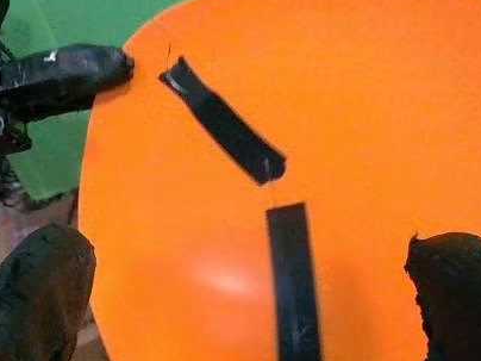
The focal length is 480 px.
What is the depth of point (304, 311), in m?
0.194
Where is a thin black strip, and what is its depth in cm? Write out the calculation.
Location: (258, 159)
Opposite edges: (211, 135), (234, 112)
Size in the image = √((234 − 211)² + (135 − 112)²) = 33 px
Physical size ≈ 1.7 cm
Distance from the camera = focal length × physical size / size in the image = 480 × 1.7 / 33 = 24.7 cm
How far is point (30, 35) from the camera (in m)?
0.348
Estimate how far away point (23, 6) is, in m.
0.337
